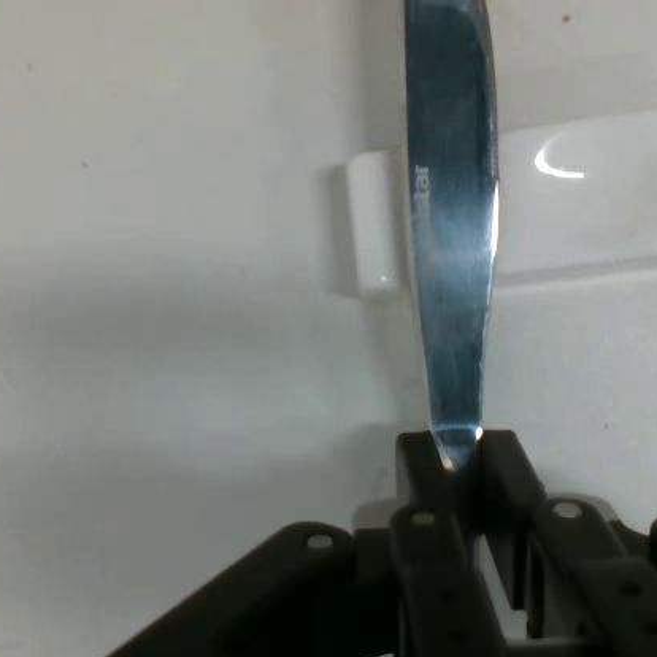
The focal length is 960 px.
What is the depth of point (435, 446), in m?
0.188
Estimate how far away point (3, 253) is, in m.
0.244
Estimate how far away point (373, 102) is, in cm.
22.5
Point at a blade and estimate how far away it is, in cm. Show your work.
Position in the image: (451, 67)
Endpoints: (411, 234), (495, 232)
Apparent size = sqrt((495 - 411)^2 + (234 - 232)^2) = 84 px
Real size ≈ 1.6 cm
Distance from the camera = focal length * real size / apparent size = 960 * 1.6 / 84 = 18.3 cm
